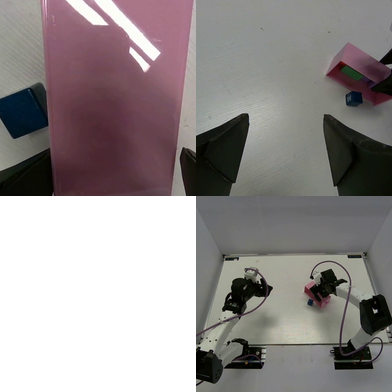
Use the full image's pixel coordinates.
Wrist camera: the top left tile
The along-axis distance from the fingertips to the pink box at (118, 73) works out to 1.0 cm.
